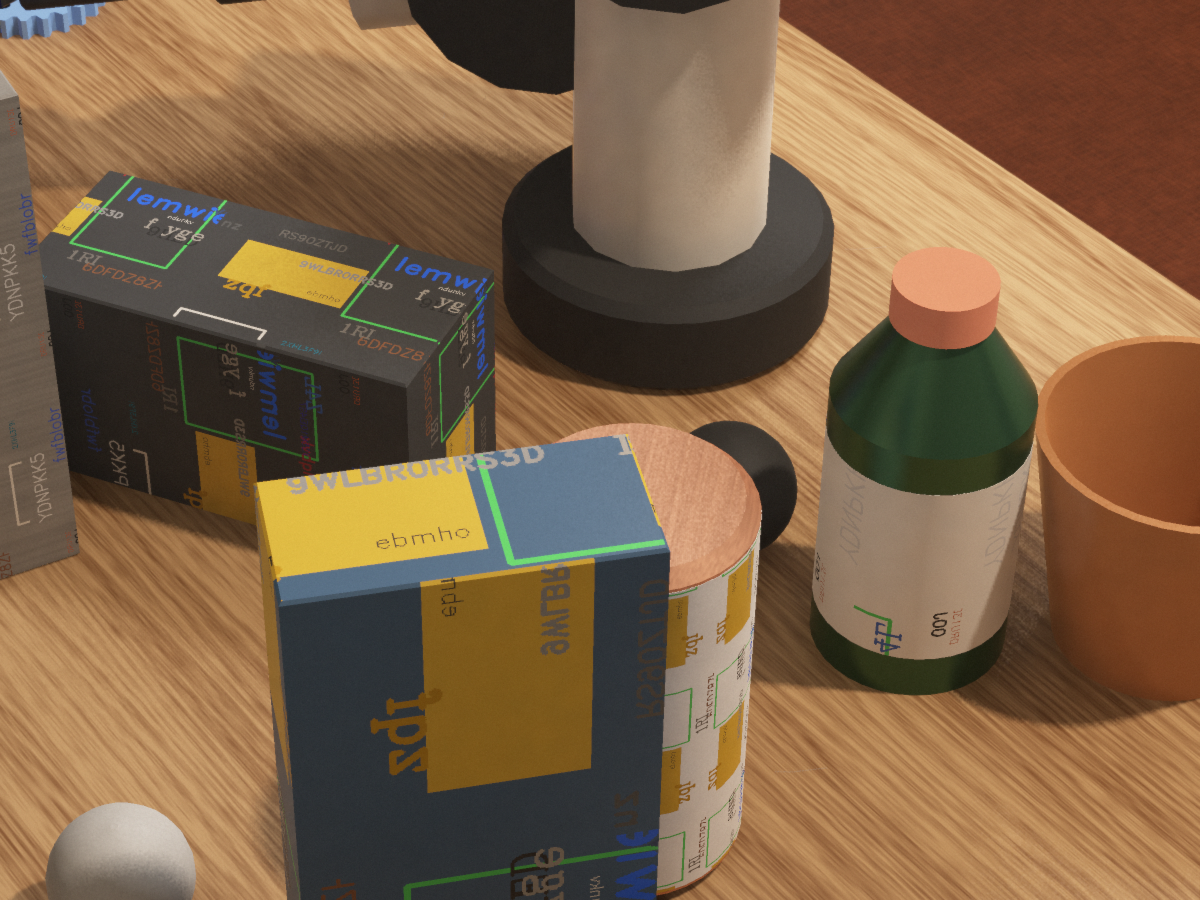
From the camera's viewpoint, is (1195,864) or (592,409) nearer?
(1195,864)

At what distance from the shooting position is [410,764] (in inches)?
26.89

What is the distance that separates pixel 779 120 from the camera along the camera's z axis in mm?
1103

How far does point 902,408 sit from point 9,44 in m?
0.477

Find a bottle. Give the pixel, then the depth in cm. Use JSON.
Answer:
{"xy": [923, 484], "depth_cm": 81.4}

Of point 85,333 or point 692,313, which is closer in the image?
point 85,333

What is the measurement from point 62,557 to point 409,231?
20.3cm

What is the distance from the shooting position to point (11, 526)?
88.9cm

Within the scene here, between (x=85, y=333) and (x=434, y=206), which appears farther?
(x=434, y=206)

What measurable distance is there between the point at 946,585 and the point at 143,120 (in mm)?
408

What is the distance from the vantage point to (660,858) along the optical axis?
791 mm

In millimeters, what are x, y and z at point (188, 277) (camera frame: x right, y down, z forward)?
(-127, -53, 896)

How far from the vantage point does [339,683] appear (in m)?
0.661

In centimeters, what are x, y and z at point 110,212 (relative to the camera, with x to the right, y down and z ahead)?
(-15.5, -7.5, 92.2)

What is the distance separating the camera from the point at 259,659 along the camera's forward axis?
2.870ft

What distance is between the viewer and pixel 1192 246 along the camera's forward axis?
2.439 m

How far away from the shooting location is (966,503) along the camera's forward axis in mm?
820

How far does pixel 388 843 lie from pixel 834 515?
0.202 m
